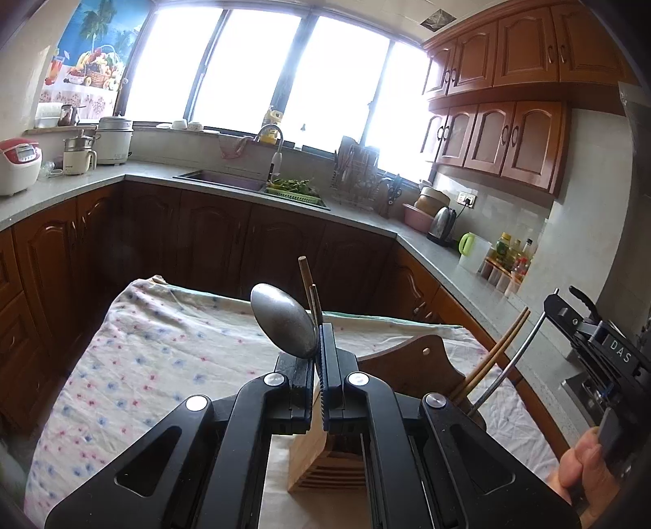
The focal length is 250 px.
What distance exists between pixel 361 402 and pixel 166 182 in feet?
4.04

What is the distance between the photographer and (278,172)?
1494 mm

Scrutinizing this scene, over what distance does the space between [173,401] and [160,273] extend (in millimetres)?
1166

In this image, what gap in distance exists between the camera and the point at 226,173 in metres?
1.49

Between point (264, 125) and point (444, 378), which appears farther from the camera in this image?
point (264, 125)

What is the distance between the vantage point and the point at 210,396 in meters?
0.26

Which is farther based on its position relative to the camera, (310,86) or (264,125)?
(310,86)

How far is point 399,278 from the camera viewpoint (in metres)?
1.10

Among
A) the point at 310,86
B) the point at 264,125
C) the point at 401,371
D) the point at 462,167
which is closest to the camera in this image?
the point at 401,371

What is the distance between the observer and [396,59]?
140.8cm

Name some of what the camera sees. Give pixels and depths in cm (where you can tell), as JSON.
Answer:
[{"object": "wooden utensil block", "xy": [321, 455], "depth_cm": 12.9}, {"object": "flowered cloth", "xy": [154, 346], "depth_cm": 28.7}, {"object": "metal spoon", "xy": [282, 321], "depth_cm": 9.2}, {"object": "dish rack", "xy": [358, 174], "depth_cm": 143.3}, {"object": "sink", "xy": [228, 179]}, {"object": "metal handle", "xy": [509, 366]}]

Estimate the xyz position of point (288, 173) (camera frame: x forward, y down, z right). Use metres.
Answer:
(1.526, -0.596, -0.160)

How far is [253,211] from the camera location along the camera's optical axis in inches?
43.35

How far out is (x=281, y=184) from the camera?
4.133ft

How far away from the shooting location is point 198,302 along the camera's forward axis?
40.1 centimetres

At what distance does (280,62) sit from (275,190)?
3.703ft

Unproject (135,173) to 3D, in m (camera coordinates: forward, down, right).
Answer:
(0.974, -0.475, -0.901)

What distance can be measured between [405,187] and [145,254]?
1.69 m
